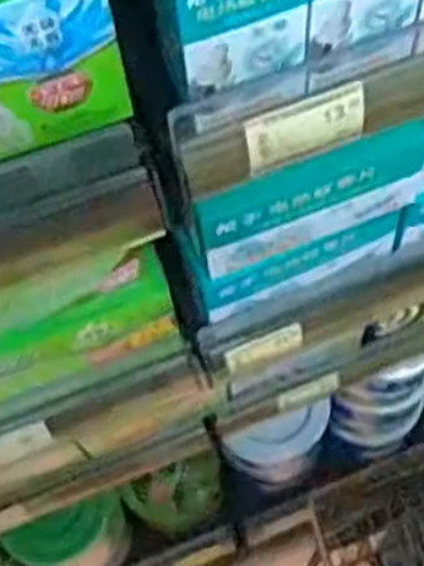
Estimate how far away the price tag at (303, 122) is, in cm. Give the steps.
Endpoints: (247, 149), (364, 103)
Actual span ~ 6.6 cm
Span in the image = sqrt((364 - 247)**2 + (149 - 103)**2) = 126 px
Focal length ~ 870 px
Depth = focal length * actual span / span in the image = 870 * 6.6 / 126 = 45.6 cm
